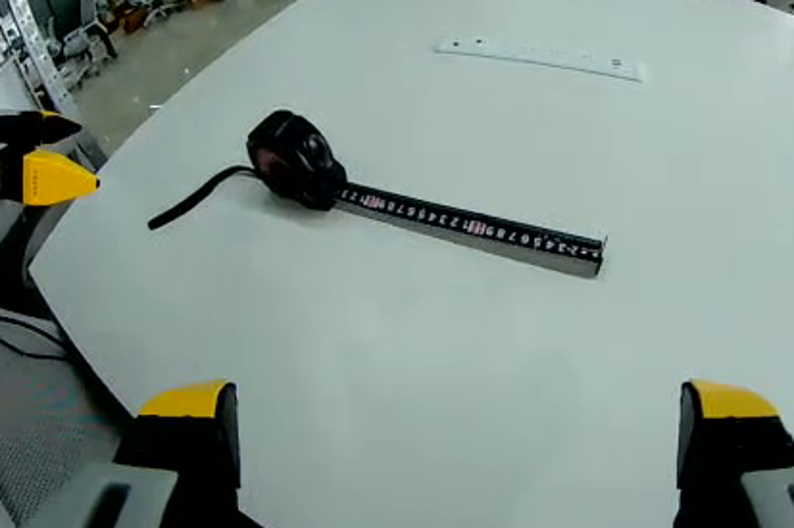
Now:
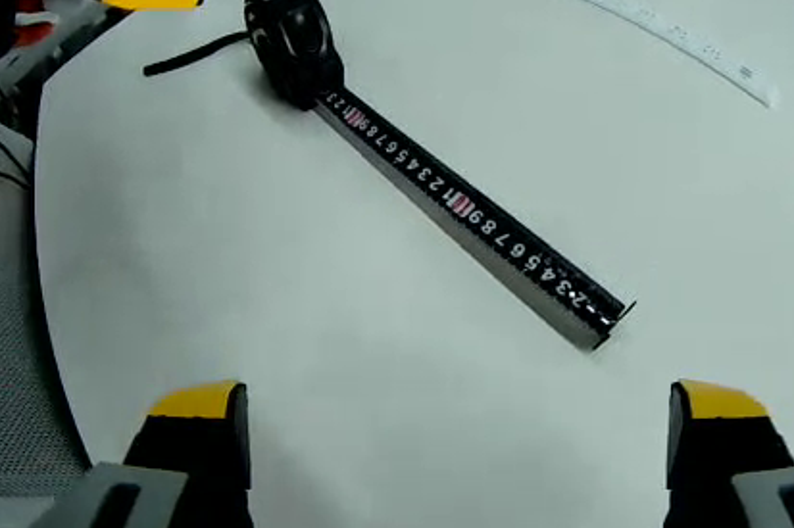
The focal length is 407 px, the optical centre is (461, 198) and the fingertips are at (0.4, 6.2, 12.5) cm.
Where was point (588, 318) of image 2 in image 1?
[585, 257]
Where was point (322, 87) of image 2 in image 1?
[336, 188]
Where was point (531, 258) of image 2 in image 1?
[535, 239]
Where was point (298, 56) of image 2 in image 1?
[315, 171]
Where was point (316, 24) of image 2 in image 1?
[321, 144]
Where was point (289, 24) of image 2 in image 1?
[305, 149]
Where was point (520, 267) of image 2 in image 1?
[532, 247]
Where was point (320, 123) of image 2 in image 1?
[343, 215]
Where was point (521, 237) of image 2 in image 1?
[523, 230]
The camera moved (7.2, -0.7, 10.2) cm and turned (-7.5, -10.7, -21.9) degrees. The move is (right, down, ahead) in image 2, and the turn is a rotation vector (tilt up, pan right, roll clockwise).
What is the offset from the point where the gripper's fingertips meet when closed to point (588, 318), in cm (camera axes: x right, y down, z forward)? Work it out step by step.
Same point in image 1: (585, 257)
Lens distortion: small
With the camera's turn undone = (585, 257) rotated by (7.5, 10.7, 21.9) degrees = (646, 266)
Disparity in x = 646 - 588 = 58 px
Pixels from centre = 646 - 461 = 185 px
Depth = (focal length * move right - pixels from centre * move ahead) / disparity = (407 * 7.2 - 185 * 10.2) / 58 = (2930.4 - 1887) / 58 = 1043.4 / 58 = 18.0 cm
Right of the camera ≈ 6.0 cm
Down from the camera ≈ 5.6 cm
Offset = (right, down, depth) - fingertips = (6.0, 5.6, 18.0) - (0.4, 6.2, 12.5) = (5.6, -0.6, 5.5) cm
If I closed now, would that point be between the fingertips? no
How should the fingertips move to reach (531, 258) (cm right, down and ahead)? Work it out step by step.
Same point in image 1: (535, 239)
Lens distortion: small
With the camera's turn undone = (535, 239) rotated by (7.5, 10.7, 21.9) degrees = (603, 228)
Disparity in x = 603 - 531 = 72 px
Pixels from centre = 603 - 461 = 142 px
Depth = (focal length * move right - pixels from centre * move ahead) / disparity = (407 * 7.2 - 142 * 10.2) / 72 = (2930.4 - 1448.4) / 72 = 1482 / 72 = 20.6 cm
Right of the camera = (x - centre x) * depth / focal length = (531 - 461) * 20.6 / 407 = 3.5 cm
Down from the camera = (y - centre y) * depth / focal length = (258 - 198) * 20.6 / 407 = 3.0 cm
Offset = (right, down, depth) - fingertips = (3.5, 3.0, 20.6) - (0.4, 6.2, 12.5) = (3.1, -3.2, 8.1) cm
If I closed now, would that point be between the fingertips? no
